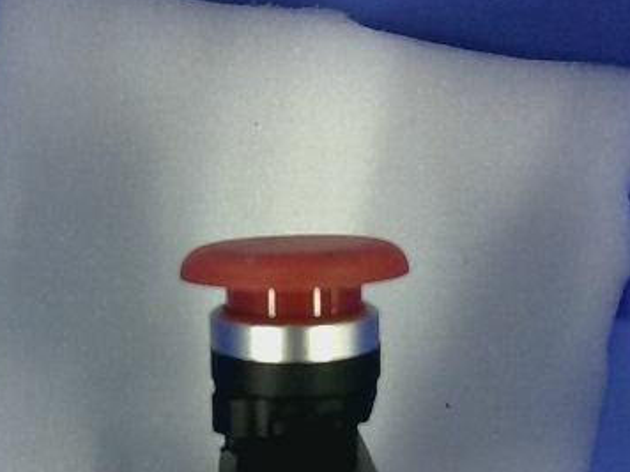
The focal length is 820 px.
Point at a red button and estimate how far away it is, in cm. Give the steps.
Location: (278, 278)
Edges: (183, 278), (391, 278)
Size in the image = 391 - 183 = 208 px
Physical size ~ 3.8 cm
Distance = focal length * physical size / size in the image = 820 * 3.8 / 208 = 15.0 cm
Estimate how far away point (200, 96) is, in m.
0.222
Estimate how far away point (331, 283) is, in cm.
14.1
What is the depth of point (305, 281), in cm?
14.0
